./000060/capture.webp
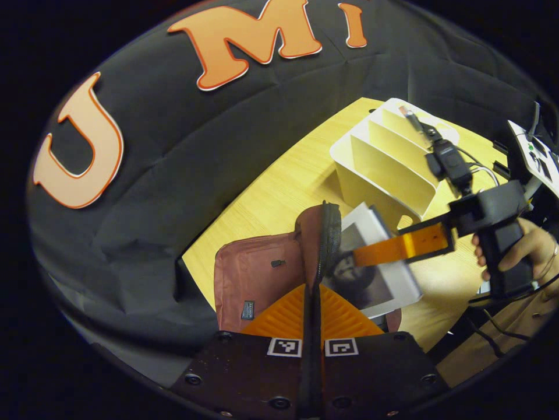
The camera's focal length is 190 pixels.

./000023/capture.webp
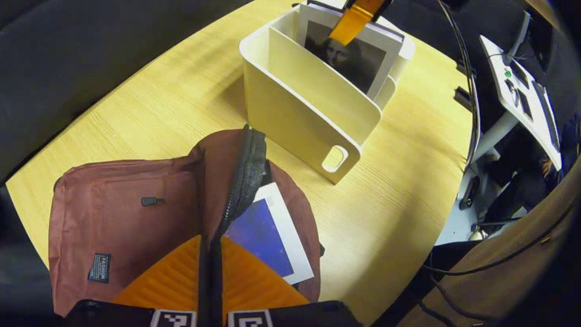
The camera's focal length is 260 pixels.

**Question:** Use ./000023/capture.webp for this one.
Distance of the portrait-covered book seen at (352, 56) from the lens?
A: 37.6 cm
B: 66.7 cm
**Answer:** A

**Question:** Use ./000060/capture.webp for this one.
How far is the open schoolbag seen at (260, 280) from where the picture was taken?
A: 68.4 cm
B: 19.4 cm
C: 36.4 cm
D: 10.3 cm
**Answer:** C

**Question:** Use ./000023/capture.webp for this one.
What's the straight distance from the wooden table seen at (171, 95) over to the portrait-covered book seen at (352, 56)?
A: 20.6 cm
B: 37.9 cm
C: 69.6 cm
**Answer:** B

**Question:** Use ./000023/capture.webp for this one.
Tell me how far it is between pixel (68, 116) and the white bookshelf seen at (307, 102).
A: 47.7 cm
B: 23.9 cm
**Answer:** A

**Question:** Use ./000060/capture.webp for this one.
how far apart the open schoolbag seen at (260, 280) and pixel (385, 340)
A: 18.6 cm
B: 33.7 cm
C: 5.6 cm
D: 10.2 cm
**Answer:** B

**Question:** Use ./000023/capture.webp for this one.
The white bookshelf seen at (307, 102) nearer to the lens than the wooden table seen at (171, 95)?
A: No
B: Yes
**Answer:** B

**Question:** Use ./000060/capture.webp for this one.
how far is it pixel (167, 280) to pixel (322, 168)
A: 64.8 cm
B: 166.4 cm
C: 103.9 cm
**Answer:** A

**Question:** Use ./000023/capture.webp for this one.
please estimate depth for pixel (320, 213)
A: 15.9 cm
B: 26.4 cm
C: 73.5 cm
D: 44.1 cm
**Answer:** D

